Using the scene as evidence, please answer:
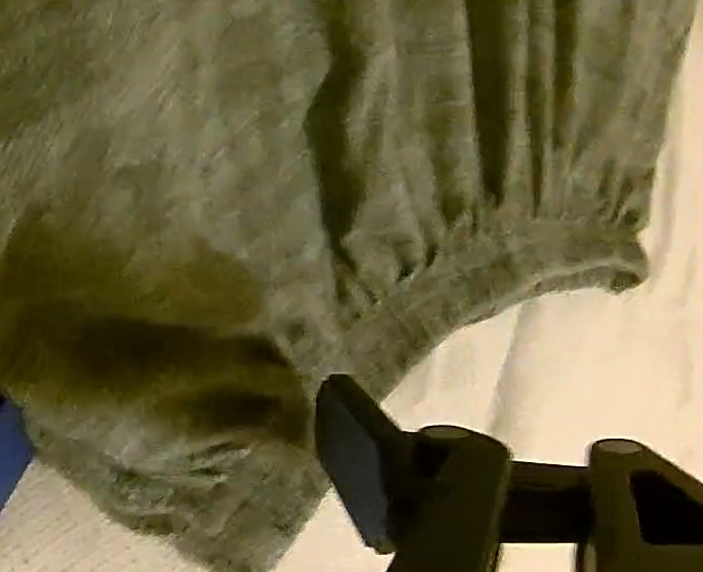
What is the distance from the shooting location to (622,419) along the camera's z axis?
362 millimetres

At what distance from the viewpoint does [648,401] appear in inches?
15.24

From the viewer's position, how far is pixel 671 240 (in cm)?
38.5

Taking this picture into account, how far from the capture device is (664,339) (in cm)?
39.5

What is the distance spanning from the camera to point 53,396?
0.116 metres

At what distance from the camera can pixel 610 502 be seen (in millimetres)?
84
